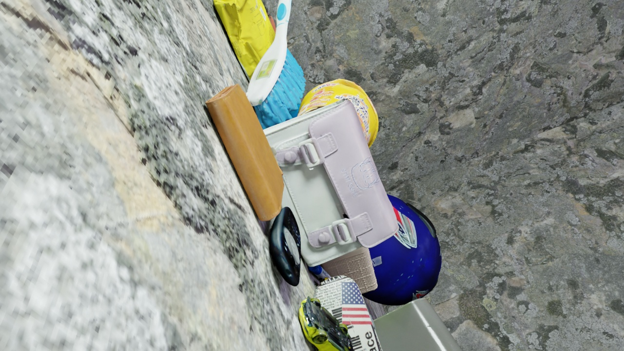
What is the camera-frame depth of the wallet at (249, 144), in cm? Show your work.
Edges: (220, 90), (277, 215)
Physical size across the line of sight ≈ 14.6 cm
Apparent size = √((277 − 220)² + (215 − 90)²) = 137 px
Focal length ≈ 450 px
Depth = focal length × physical size / apparent size = 450 × 14.6 / 137 = 48.0 cm
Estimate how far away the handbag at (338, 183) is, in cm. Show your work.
Edges: (302, 114), (353, 250)
Physical size across the line of sight ≈ 20.1 cm
Apparent size = √((353 − 302)² + (250 − 114)²) = 145 px
Depth = focal length × physical size / apparent size = 450 × 20.1 / 145 = 62.4 cm
